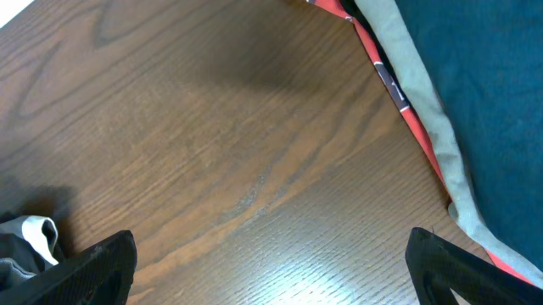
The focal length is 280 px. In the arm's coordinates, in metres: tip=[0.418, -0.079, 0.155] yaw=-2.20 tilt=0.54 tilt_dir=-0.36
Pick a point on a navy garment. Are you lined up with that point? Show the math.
Navy garment: pixel (478, 37)
Spot straight below the gripper: (297, 205)
Gap right in the picture ~ 0.130 m
Gap up in the picture ~ 0.124 m
Picture right, in the arm's axes = (cos(yaw), sin(yaw)) = (cos(-2.20), sin(-2.20)) = (-0.589, -0.808)
Picture up, in the arm's axes = (-sin(yaw), cos(yaw)) = (0.808, -0.589)
Move = gap right * picture right + gap up * picture up = 0.130 * (-0.589, -0.808) + 0.124 * (0.808, -0.589) = (0.024, -0.178) m
Goal = tip + move = (0.418, -0.079) + (0.024, -0.178) = (0.442, -0.257) m
Distance to move = sqrt(0.024**2 + (-0.178)**2) = 0.180 m
Lined up (within 0.02 m)? 0.180 >= 0.02, so no
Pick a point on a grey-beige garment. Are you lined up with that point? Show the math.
Grey-beige garment: pixel (416, 87)
Spot straight below the gripper: (297, 205)
Gap right in the picture ~ 0.095 m
Gap up in the picture ~ 0.096 m
Picture right, in the arm's axes = (cos(yaw), sin(yaw)) = (cos(-2.20), sin(-2.20)) = (-0.589, -0.808)
Picture up, in the arm's axes = (-sin(yaw), cos(yaw)) = (0.808, -0.589)
Move = gap right * picture right + gap up * picture up = 0.095 * (-0.589, -0.808) + 0.096 * (0.808, -0.589) = (0.022, -0.133) m
Goal = tip + move = (0.418, -0.079) + (0.022, -0.133) = (0.440, -0.212) m
Distance to move = sqrt(0.022**2 + (-0.133)**2) = 0.135 m
Lined up (within 0.02 m)? 0.135 >= 0.02, so no
